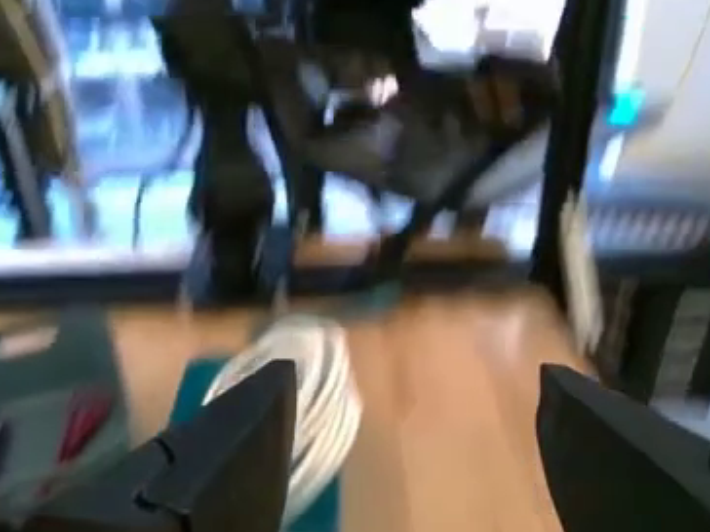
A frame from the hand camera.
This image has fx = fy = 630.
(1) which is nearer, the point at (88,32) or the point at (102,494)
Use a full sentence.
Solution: Between the point at (88,32) and the point at (102,494), the one that comes first in depth is the point at (102,494).
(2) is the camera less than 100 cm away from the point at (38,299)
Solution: Yep.
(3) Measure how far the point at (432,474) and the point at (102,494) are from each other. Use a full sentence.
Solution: The segment joining the point at (432,474) and the point at (102,494) has a length of 45.5 cm.
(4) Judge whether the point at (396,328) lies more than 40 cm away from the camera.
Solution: Yep.
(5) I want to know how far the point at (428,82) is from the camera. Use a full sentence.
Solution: In this image, the depth of the point at (428,82) is roughly 31.1 cm.
